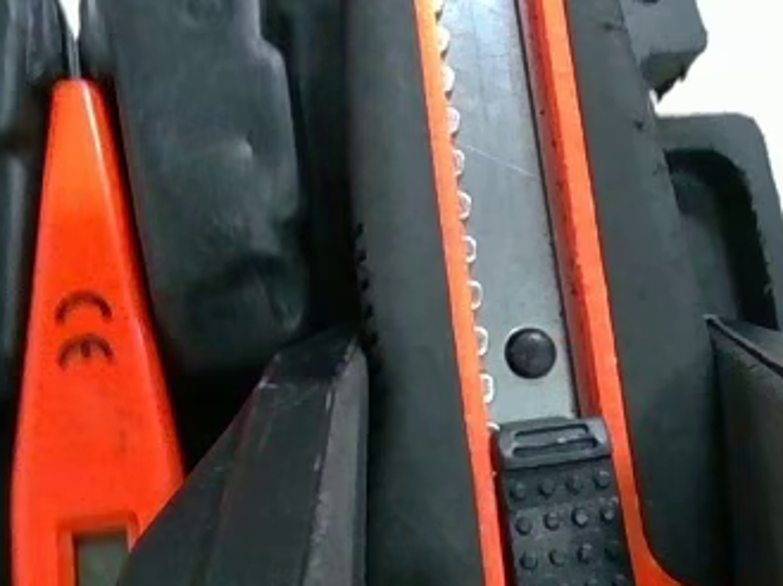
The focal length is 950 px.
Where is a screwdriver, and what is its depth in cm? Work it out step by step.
Position in the image: (98, 456)
Edge pixels: (25, 378), (165, 388)
Span in pixels = √((165 − 25)² + (388 − 378)²) = 140 px
Actual span ≈ 1.4 cm
Depth = focal length × actual span / span in pixels = 950 × 1.4 / 140 = 9.5 cm
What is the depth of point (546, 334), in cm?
10.4
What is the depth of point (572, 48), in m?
0.110
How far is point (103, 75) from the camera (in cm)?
10.6
